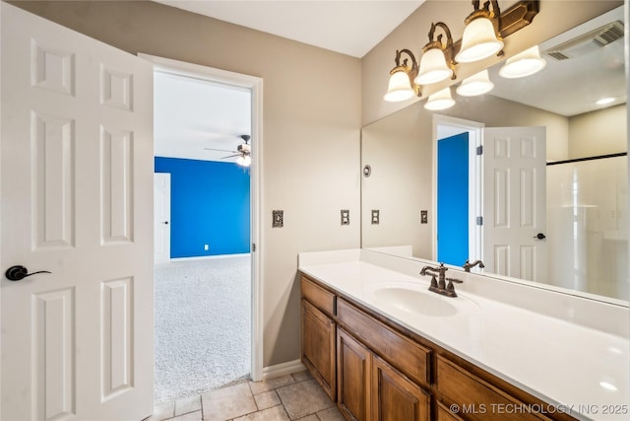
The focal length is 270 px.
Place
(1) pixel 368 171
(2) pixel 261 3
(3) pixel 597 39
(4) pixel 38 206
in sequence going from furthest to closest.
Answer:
1. (1) pixel 368 171
2. (2) pixel 261 3
3. (4) pixel 38 206
4. (3) pixel 597 39

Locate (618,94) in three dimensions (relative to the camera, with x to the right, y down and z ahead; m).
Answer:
(1.10, -0.42, 0.96)

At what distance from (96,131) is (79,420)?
1513mm

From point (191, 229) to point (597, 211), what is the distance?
6.79 metres

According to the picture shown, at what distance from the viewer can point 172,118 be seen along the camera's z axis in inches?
149

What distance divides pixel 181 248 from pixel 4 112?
5644 mm

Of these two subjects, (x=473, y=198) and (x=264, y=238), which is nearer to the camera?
(x=473, y=198)

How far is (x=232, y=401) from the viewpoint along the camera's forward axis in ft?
5.69

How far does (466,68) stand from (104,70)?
1988mm

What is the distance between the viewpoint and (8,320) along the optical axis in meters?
1.19

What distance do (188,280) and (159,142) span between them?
8.50ft

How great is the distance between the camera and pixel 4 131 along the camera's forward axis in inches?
46.7

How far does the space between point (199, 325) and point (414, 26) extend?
3.31 m

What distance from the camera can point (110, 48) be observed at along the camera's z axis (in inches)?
57.4

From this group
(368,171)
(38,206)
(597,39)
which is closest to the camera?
(597,39)

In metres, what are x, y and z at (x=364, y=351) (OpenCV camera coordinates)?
(0.24, 0.68, 1.29)

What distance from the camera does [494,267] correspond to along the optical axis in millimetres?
1348

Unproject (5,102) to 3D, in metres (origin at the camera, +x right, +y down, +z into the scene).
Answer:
(-1.38, -0.48, 1.18)

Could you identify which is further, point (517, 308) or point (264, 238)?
point (264, 238)

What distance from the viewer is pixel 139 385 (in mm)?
1581

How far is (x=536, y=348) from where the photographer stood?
0.84 m

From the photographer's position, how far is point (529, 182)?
1.21 m
